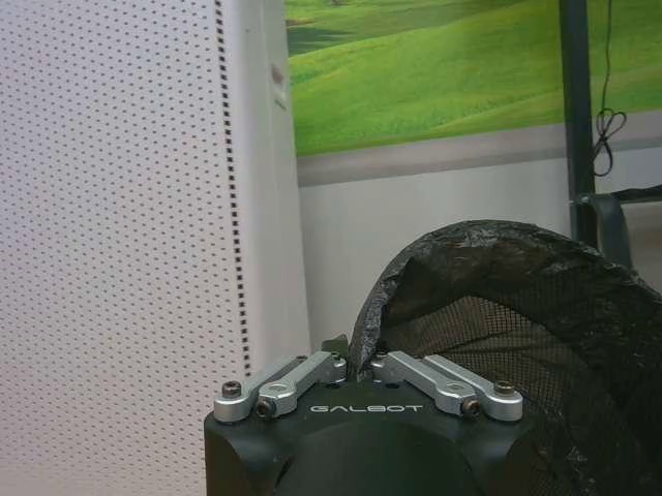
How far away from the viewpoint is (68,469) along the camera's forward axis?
70.5 cm

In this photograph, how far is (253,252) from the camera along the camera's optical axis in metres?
0.63

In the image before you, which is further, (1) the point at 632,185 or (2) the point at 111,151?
(1) the point at 632,185

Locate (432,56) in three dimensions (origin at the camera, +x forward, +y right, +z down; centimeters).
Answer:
(102.0, 25.7, -50.5)

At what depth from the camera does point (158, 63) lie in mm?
622

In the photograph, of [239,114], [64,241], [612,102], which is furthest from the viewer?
[612,102]

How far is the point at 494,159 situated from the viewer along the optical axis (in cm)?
100.4

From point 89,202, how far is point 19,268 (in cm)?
18.8

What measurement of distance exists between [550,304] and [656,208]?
91.0 centimetres

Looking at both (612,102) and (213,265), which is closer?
(213,265)

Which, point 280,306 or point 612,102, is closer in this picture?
point 280,306

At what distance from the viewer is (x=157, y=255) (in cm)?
64.2

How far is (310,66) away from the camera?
109.4cm

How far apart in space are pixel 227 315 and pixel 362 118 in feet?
2.24

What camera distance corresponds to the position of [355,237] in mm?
1100

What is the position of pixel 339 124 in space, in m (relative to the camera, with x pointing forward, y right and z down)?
(1.087, 0.022, -0.351)

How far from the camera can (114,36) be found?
0.64m

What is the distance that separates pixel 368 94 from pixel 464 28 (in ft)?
0.92

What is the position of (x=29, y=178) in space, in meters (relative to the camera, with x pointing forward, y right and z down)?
(0.687, -0.514, -0.132)

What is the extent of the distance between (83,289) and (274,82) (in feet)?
1.64

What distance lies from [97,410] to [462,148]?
961mm

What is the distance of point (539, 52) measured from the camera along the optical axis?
3.161 ft

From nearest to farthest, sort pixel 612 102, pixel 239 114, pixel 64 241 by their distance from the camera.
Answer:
pixel 239 114 → pixel 64 241 → pixel 612 102
